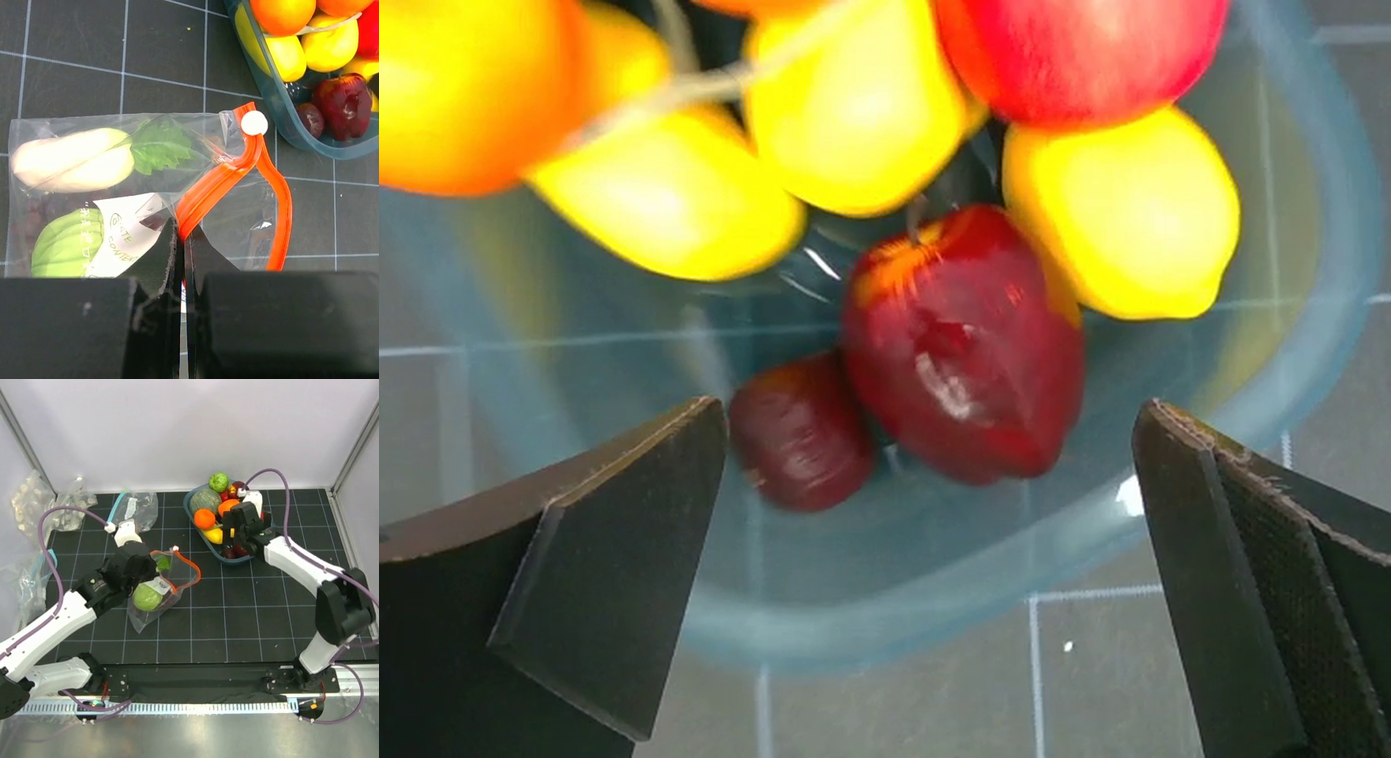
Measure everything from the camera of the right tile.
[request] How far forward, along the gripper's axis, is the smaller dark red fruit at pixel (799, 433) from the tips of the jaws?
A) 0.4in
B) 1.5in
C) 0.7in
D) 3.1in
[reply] B) 1.5in
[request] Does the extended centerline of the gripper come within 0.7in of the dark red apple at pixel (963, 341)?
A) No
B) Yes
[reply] A) No
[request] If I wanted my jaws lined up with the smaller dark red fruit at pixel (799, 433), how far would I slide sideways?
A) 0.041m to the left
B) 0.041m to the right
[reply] A) 0.041m to the left
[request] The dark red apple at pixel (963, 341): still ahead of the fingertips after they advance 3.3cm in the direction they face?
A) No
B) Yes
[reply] B) Yes
